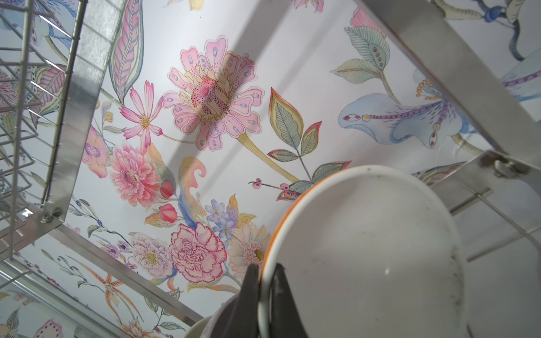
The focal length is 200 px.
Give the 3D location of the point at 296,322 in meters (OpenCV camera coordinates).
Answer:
(0.008, 0.044, 0.062)

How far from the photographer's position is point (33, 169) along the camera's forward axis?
39.1cm

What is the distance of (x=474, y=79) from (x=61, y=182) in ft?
1.242

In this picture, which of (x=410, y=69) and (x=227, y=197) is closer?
(x=410, y=69)

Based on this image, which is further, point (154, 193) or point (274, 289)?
point (154, 193)

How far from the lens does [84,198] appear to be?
1.317 feet

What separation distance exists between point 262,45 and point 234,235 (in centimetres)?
30.1

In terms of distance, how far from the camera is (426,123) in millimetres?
250

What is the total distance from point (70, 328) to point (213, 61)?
2.573 ft

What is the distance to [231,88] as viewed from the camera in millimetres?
270

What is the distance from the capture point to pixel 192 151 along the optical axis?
319 mm

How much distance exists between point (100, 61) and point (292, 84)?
200 millimetres

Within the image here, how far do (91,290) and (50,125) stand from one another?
1.448 ft

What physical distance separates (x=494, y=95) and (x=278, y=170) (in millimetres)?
229

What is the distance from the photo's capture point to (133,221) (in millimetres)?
405

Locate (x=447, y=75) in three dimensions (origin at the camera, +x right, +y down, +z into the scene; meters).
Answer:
(0.102, -0.051, 0.116)

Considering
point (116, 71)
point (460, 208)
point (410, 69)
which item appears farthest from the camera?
point (116, 71)

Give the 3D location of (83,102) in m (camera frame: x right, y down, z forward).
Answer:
(-0.171, -0.057, 0.169)

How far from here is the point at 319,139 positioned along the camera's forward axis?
11.02 inches

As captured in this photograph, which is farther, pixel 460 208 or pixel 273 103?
pixel 273 103

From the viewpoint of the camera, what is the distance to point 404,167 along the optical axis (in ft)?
0.898

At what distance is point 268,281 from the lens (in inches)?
3.22

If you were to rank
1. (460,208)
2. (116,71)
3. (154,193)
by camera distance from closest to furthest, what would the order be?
(460,208) → (116,71) → (154,193)
